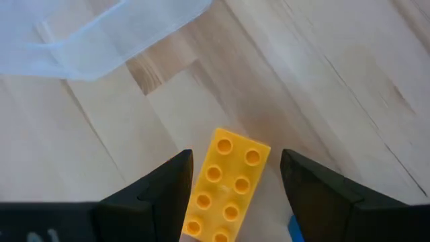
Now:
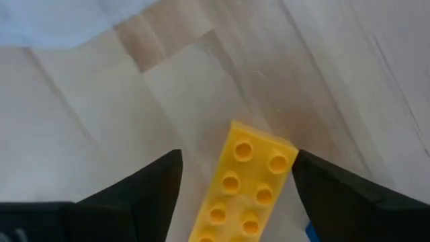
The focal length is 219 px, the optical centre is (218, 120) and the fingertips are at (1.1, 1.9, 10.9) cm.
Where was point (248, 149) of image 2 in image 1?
[228, 144]
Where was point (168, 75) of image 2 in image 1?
[165, 96]
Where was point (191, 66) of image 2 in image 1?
[182, 88]
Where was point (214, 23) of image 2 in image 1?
[198, 55]
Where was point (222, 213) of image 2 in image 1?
[206, 199]
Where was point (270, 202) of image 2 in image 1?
[248, 191]
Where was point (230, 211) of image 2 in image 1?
[214, 198]
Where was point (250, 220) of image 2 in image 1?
[230, 206]
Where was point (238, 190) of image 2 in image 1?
[220, 179]
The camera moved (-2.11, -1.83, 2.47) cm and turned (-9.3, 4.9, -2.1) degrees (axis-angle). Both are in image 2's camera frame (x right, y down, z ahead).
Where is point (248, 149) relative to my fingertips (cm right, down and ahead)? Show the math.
Match in image 1: (228, 144)
Lens distortion: small
Without the rotation = (228, 144) rotated by (9.3, -4.9, 2.1) degrees = (209, 108)
Parallax in y = 108 - 149 = -41 px
Pixels from centre = 108 - 120 = -12 px
Depth = (focal length * move down - pixels from centre * move ahead) / parallax = (219 * (-1.83) - (-12) * 2.47) / (-41) = (-400.77 - (-29.64)) / (-41) = -371.13 / (-41) = 9.1 cm
Right of the camera = (x - centre x) * depth / focal length = (248 - 218) * 9.1 / 219 = 1.2 cm
Down from the camera = (y - centre y) * depth / focal length = (149 - 120) * 9.1 / 219 = 1.2 cm
Offset = (right, down, depth) - fingertips = (1.2, 1.2, 9.1) - (1.1, 1.9, 10.9) = (0.1, -0.7, -1.8) cm
If I closed now, would that point be between the fingertips? maybe
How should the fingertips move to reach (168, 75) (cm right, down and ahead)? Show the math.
Match in image 1: (165, 96)
Lens distortion: small
Without the rotation = (165, 96) rotated by (9.3, -4.9, 2.1) degrees = (144, 55)
Parallax in x = 144 - 168 = -24 px
Pixels from centre = 144 - 218 = -74 px
Depth = (focal length * move right - pixels from centre * move ahead) / parallax = (219 * (-2.11) - (-74) * 2.47) / (-24) = (-462.09 - (-182.78)) / (-24) = -279.31 / (-24) = 11.6 cm
Right of the camera = (x - centre x) * depth / focal length = (168 - 218) * 11.6 / 219 = -2.6 cm
Down from the camera = (y - centre y) * depth / focal length = (75 - 120) * 11.6 / 219 = -2.4 cm
Offset = (right, down, depth) - fingertips = (-2.6, -2.4, 11.6) - (1.1, 1.9, 10.9) = (-3.7, -4.3, 0.7) cm
If I closed now, would that point be between the fingertips? no
